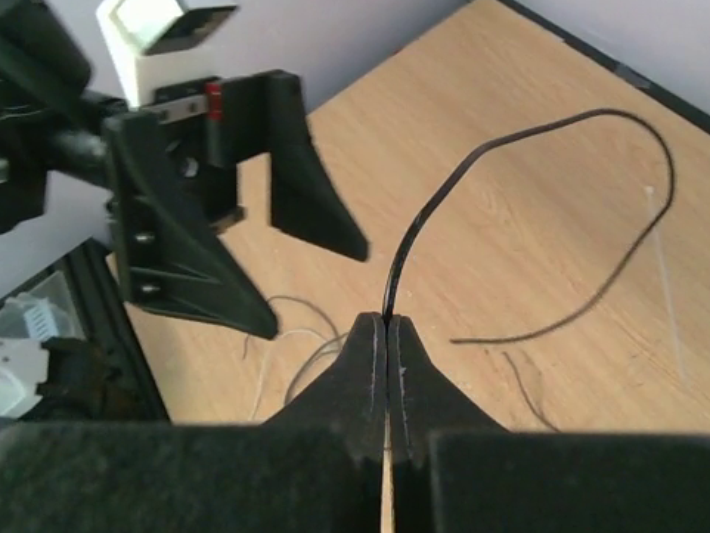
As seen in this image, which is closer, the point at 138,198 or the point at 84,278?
the point at 138,198

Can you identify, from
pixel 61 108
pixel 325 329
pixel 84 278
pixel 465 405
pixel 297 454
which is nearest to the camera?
pixel 297 454

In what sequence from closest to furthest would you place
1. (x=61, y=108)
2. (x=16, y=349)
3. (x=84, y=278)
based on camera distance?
(x=61, y=108) < (x=16, y=349) < (x=84, y=278)

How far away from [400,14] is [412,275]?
0.471 m

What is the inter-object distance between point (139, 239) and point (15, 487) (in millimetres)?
273

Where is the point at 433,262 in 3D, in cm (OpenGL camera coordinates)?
(9.4, 0.5, -68.7)

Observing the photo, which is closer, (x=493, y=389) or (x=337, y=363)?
(x=337, y=363)

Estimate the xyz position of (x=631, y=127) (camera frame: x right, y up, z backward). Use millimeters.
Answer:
(339, 171, -682)

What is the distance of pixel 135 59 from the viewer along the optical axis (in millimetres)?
286

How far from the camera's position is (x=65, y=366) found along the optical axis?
609 millimetres

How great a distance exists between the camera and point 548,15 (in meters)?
0.840

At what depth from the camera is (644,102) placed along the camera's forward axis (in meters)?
0.693

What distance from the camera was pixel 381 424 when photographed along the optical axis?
79mm

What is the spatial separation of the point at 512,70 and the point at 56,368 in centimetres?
67.1

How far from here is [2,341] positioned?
22.46 inches

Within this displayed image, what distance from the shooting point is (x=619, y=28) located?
0.717 metres

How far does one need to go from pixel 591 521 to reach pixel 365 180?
77.0 centimetres

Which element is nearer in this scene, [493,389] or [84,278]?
[493,389]

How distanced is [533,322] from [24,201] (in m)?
0.469

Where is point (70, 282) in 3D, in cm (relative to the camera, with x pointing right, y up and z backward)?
(-41.6, -2.3, -88.5)

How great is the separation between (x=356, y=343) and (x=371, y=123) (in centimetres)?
75.4

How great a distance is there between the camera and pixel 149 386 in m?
0.737

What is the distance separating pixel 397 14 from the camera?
35.87 inches
